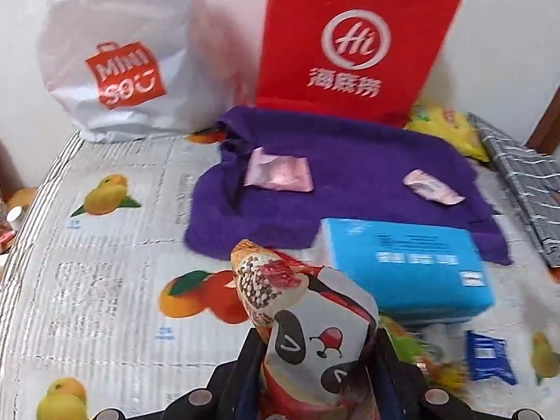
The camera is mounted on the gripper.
Query: If the camera pans steadily, which direction, right or left, keeps the white Miniso bag at pixel (x=134, y=58) in view the longest?
Result: Left.
Query: Which border of the image, left or right, is farther from the white Miniso bag at pixel (x=134, y=58)?
Result: Right.
Query: If the photo is trimmed a little at a time from the bottom, which of the panda-print snack packet at pixel (x=315, y=318) or the small pink packet at pixel (x=271, y=172) gets cut off first?
Result: The panda-print snack packet.
